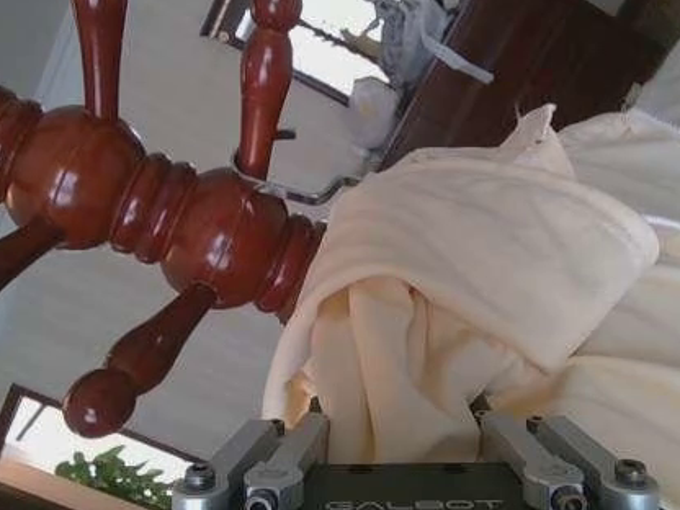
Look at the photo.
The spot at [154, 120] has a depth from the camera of 3.39 m.
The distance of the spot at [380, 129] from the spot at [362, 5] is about 0.66 m.
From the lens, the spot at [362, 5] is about 3.18 m away.
